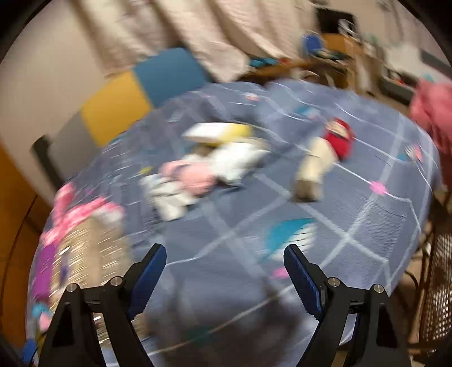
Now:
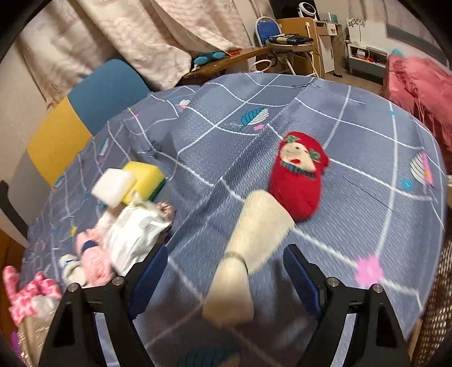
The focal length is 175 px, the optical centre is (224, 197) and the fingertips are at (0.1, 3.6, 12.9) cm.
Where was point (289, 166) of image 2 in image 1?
[334, 132]
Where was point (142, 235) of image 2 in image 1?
[248, 154]
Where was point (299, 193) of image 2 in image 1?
[339, 145]
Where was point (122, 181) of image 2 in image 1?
[223, 127]
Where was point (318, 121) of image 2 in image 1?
[349, 119]
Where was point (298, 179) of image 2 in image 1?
[338, 139]
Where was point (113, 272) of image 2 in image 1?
[216, 179]
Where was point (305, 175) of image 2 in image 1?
[342, 138]
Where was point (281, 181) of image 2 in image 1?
[329, 139]
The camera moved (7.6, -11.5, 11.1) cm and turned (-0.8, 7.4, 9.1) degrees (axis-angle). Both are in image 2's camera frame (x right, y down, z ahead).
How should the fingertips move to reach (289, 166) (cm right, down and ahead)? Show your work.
Same point in image 1: (334, 132)
Lens distortion: too large to triangulate
Depth ~ 15.7 cm
Right of the camera ~ 6.3 cm
Down from the camera ~ -3.0 cm
From the fingertips = (right, down, depth) - fingertips = (6.3, -3.0, 15.7) - (0.1, 3.6, 12.9) = (6.2, -6.6, 2.8) cm
Would closing now pinch that exact spot? no
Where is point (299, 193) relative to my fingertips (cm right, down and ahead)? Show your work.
Same point in image 1: (339, 145)
Lens distortion: too large to triangulate
Depth ~ 14.6 cm
Right of the camera ~ 6.7 cm
Down from the camera ~ -0.4 cm
From the fingertips = (right, down, depth) - fingertips = (6.7, -0.4, 14.6) - (0.1, 3.6, 12.9) = (6.6, -4.0, 1.7) cm
Would closing now pinch that exact spot? no
